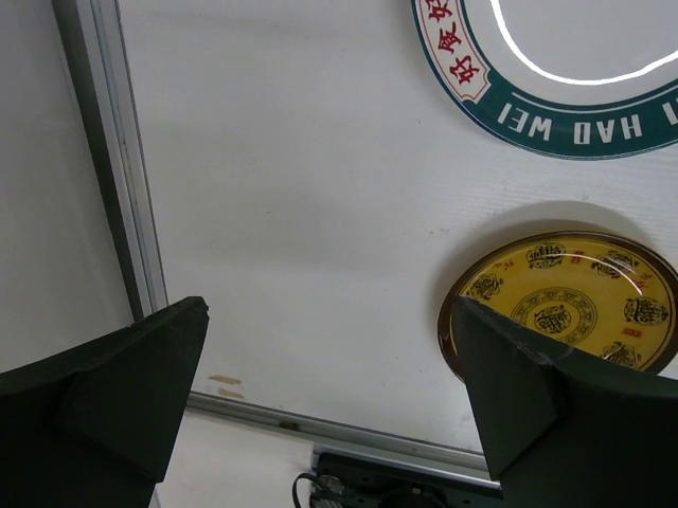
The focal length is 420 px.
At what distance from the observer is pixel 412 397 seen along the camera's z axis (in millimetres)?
348

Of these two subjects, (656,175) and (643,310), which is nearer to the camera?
(656,175)

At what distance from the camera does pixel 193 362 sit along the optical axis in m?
0.139

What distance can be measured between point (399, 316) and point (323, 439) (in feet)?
0.578

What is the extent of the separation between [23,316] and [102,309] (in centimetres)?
8.3

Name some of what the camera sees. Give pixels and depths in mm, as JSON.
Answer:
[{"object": "white tabletop", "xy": [298, 158], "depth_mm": 259}]

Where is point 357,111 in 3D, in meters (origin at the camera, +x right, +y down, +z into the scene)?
(0.009, -0.085, 0.238)

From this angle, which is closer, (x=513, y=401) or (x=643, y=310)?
(x=513, y=401)

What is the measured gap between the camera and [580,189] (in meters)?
0.237

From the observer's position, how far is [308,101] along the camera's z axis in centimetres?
24.0

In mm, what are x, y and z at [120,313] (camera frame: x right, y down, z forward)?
(-224, 54, 416)

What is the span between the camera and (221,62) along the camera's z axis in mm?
238

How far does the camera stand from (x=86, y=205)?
0.350 meters

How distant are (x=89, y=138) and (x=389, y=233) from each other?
0.257 meters

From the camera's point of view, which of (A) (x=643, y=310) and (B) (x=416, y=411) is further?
(B) (x=416, y=411)

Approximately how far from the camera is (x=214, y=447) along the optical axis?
0.433 metres

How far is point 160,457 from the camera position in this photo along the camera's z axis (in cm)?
11.5

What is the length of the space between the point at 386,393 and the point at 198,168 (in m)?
0.232
